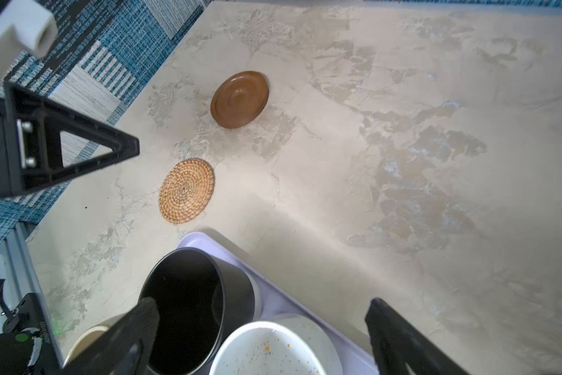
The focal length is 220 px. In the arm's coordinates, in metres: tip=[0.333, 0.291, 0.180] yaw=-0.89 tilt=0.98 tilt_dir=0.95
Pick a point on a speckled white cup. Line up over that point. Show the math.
Speckled white cup: at (279, 350)
Spot straight below the gripper: (315, 308)
Gap right in the picture ≈ -0.040 m
Gap up in the picture ≈ -0.036 m
Picture right, in the arm's axes = (cos(yaw), sin(yaw)) = (cos(-0.89), sin(-0.89)) = (0.629, -0.777)
Picture up, in the arm's axes = (-sin(yaw), cos(yaw)) = (0.777, 0.629)
Move = gap right · picture right + gap up · picture up = -0.040 · (0.629, -0.777) + (-0.036) · (0.777, 0.629) = (-0.053, 0.008) m
New position = tip + move = (0.333, 0.291) + (-0.053, 0.008) = (0.280, 0.299) m
Distance to move = √((-0.053)² + 0.008²) = 0.054 m
Lined up to begin with (within 0.02 m)? 0.054 ≥ 0.02, so no
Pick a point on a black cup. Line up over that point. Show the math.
Black cup: at (187, 332)
Spot straight below the gripper: (315, 308)
Gap right in the picture ≈ -0.123 m
Gap up in the picture ≈ -0.020 m
Picture right, in the arm's axes = (cos(yaw), sin(yaw)) = (cos(-0.89), sin(-0.89)) = (0.629, -0.777)
Picture up, in the arm's axes = (-sin(yaw), cos(yaw)) = (0.777, 0.629)
Move = gap right · picture right + gap up · picture up = -0.123 · (0.629, -0.777) + (-0.020) · (0.777, 0.629) = (-0.093, 0.083) m
New position = tip + move = (0.333, 0.291) + (-0.093, 0.083) = (0.240, 0.374) m
Distance to move = √((-0.093)² + 0.083²) = 0.125 m
Lined up to begin with (within 0.02 m)? 0.125 ≥ 0.02, so no
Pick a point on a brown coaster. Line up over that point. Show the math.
Brown coaster: at (187, 186)
Spot straight below the gripper: (315, 308)
Gap right in the picture ≈ -0.188 m
Gap up in the picture ≈ 0.167 m
Picture right, in the arm's axes = (cos(yaw), sin(yaw)) = (cos(-0.89), sin(-0.89)) = (0.629, -0.777)
Picture up, in the arm's axes = (-sin(yaw), cos(yaw)) = (0.777, 0.629)
Move = gap right · picture right + gap up · picture up = -0.188 · (0.629, -0.777) + 0.167 · (0.777, 0.629) = (0.012, 0.251) m
New position = tip + move = (0.333, 0.291) + (0.012, 0.251) = (0.345, 0.542) m
Distance to move = √(0.012² + 0.251²) = 0.251 m
Lined up to begin with (within 0.02 m)? 0.251 ≥ 0.02, so no
